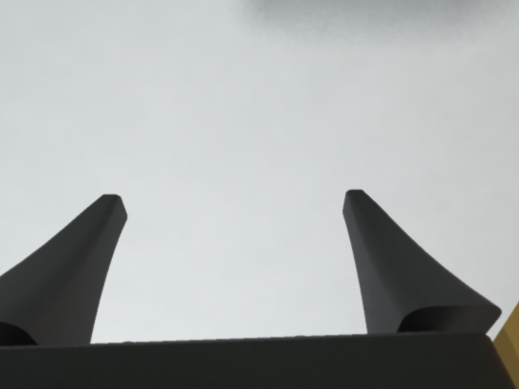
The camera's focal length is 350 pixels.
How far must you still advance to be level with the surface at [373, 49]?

4.8 in

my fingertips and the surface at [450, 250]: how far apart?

11.6 in

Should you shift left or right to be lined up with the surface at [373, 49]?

right

